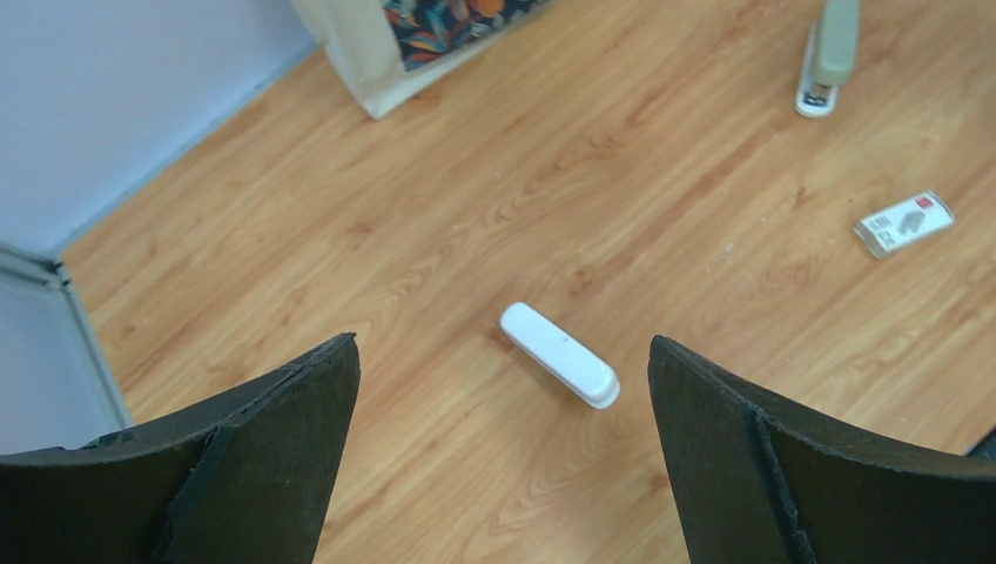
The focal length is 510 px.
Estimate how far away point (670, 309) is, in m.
0.418
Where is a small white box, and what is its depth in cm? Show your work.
Location: (917, 216)
Edges: (895, 204), (912, 241)
Apparent size = √((912 − 895)² + (241 − 204)²) = 41 px
Actual size ≈ 3.1 cm
Depth = focal length × actual size / apparent size = 510 × 3.1 / 41 = 38.6 cm
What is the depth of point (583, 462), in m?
0.394
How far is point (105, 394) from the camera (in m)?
0.523
